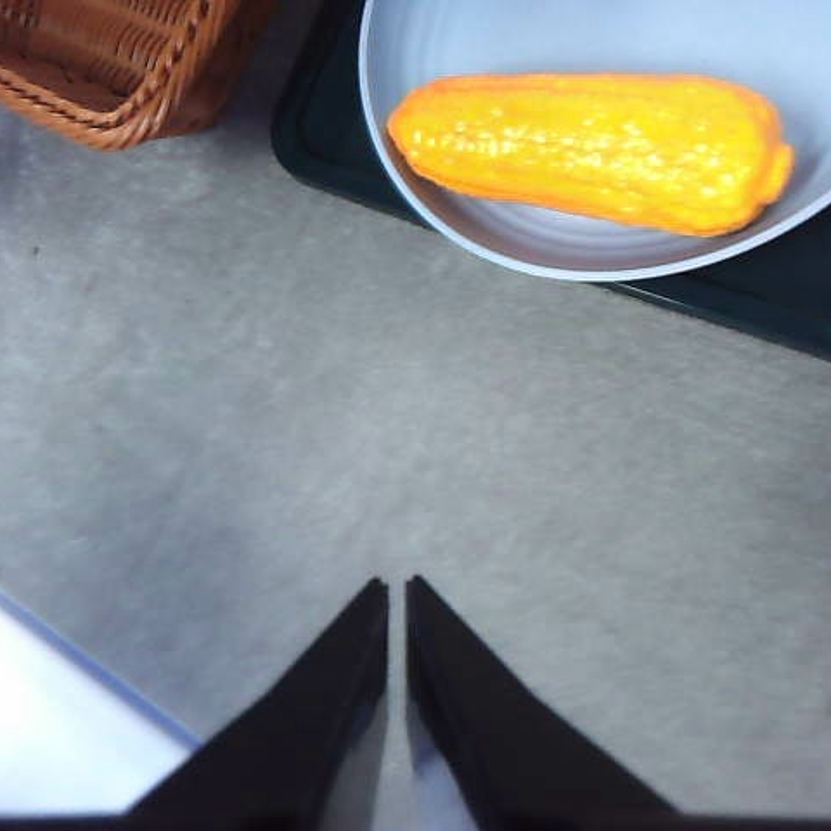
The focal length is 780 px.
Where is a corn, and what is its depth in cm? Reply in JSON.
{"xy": [587, 151], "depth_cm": 25.1}
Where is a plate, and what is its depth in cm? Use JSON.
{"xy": [397, 104], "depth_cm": 30.3}
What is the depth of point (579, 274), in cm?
26.5
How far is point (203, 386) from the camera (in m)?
0.340
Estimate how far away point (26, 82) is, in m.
0.320
